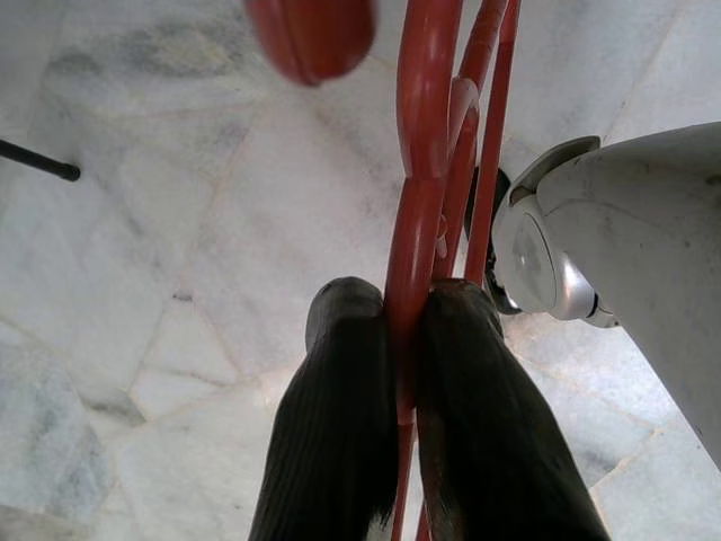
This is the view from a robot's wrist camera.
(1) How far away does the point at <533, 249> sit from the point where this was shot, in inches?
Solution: 11.2 inches
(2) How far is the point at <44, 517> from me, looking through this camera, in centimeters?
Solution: 86.6 centimeters
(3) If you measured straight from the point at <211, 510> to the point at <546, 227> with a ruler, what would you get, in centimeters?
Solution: 77.7 centimeters
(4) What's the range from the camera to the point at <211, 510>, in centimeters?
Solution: 78.2 centimeters
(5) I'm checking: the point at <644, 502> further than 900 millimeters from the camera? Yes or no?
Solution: no
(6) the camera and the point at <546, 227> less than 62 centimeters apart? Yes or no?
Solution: yes
